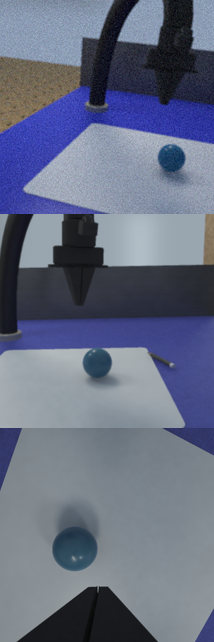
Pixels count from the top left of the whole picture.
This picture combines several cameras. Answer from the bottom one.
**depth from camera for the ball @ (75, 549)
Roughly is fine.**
Roughly 24 centimeters.

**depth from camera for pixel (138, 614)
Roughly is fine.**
Roughly 33 centimeters.

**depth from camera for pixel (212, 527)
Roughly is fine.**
Roughly 31 centimeters.

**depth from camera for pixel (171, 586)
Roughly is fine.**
Roughly 32 centimeters.

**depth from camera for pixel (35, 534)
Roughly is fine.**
Roughly 30 centimeters.

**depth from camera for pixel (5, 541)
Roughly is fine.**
Roughly 30 centimeters.

